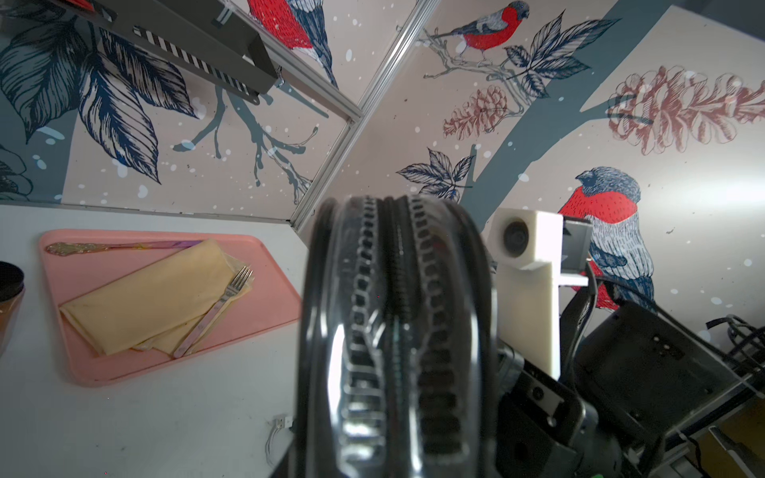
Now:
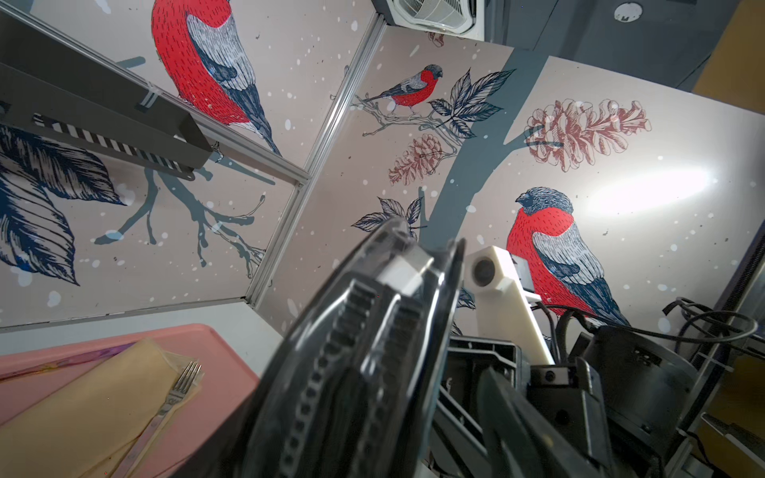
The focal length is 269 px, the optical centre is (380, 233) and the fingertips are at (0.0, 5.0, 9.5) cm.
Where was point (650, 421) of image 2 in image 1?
[644, 410]
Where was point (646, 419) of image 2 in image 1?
[640, 407]
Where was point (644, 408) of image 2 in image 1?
[642, 396]
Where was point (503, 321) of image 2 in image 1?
[521, 305]
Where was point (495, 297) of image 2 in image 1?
[521, 275]
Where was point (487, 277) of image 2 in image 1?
[518, 246]
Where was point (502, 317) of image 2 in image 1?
[520, 300]
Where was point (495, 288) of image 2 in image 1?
[524, 267]
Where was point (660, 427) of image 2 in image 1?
[654, 418]
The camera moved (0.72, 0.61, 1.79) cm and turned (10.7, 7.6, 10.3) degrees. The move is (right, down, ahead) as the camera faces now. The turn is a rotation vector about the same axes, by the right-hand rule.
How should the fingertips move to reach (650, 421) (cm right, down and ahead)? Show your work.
Same point in image 1: (644, 410)
Lens distortion: small, but non-square pixels can throw off triangulation
Depth ~ 17.0 cm
Right of the camera ~ 17.1 cm
Down from the camera ~ 11.2 cm
Offset = (right, down, depth) - fingertips = (17.1, 11.2, 17.0) - (0.0, 5.0, 9.5) = (17.1, 6.2, 7.5) cm
Between the fingers? no
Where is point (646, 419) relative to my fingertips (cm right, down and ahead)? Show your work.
Same point in image 1: (640, 407)
Lens distortion: small, but non-square pixels can throw off triangulation
Depth ~ 17.0 cm
Right of the camera ~ 16.9 cm
Down from the camera ~ 11.0 cm
Offset = (right, down, depth) - fingertips = (16.9, 11.0, 17.0) - (0.0, 5.0, 9.5) = (16.9, 6.0, 7.5) cm
Between the fingers? no
